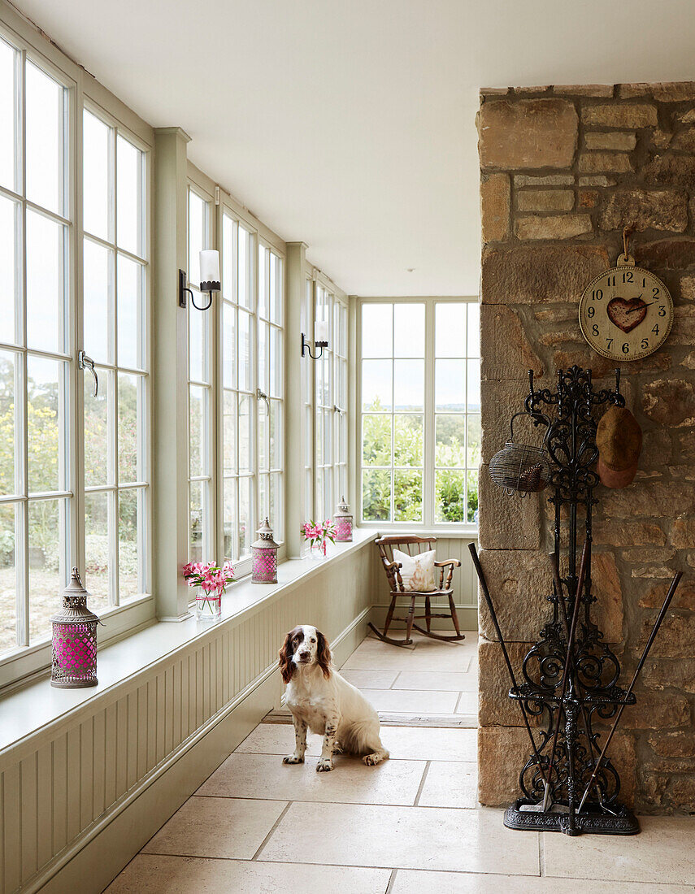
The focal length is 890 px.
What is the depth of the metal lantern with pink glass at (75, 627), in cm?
269.9
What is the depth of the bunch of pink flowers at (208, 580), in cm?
383.4
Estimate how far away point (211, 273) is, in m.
4.016
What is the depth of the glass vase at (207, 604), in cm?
384.6
